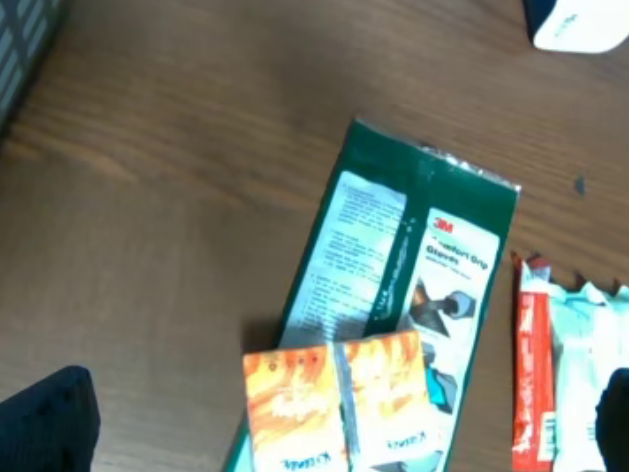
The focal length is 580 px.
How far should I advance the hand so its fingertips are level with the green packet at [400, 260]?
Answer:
274mm.
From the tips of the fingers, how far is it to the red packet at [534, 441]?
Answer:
Something like 354mm.
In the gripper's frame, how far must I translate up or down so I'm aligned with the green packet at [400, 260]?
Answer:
The gripper should go 146mm down.
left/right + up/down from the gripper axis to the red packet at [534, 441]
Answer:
Go 132mm right and 253mm down.
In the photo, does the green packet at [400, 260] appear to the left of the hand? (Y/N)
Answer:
N
